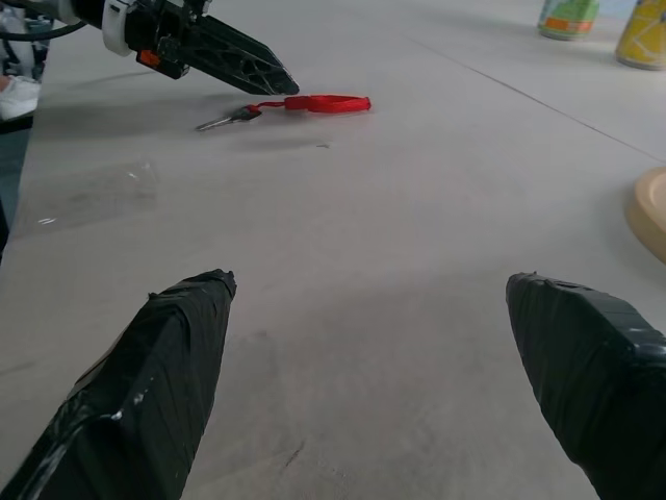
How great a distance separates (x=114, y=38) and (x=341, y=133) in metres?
0.149

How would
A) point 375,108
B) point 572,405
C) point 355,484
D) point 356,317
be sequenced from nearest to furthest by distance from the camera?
1. point 572,405
2. point 355,484
3. point 356,317
4. point 375,108

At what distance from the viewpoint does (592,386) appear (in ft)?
0.220

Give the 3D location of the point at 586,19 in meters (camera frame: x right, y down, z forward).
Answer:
(0.307, -0.274, 0.478)

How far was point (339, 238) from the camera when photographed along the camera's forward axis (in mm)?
198

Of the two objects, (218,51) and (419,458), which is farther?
(218,51)

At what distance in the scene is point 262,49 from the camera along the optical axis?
0.264m

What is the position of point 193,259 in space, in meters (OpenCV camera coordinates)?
(-0.060, 0.004, 0.183)

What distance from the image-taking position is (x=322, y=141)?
264mm

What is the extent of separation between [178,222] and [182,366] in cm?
14.6

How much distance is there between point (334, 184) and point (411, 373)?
0.121m

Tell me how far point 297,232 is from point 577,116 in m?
0.255

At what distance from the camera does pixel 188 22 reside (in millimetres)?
241

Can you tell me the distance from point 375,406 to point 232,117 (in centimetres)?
22.1

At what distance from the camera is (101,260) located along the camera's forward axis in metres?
0.181

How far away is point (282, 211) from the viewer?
21.1 centimetres

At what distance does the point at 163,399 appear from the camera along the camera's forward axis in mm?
63

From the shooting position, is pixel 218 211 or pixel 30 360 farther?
pixel 218 211

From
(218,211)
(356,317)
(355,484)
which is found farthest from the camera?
(218,211)

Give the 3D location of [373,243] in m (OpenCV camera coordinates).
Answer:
(0.022, -0.003, 0.195)

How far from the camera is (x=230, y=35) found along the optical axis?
0.830ft

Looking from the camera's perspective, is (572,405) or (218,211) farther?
(218,211)

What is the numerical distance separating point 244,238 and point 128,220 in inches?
2.37
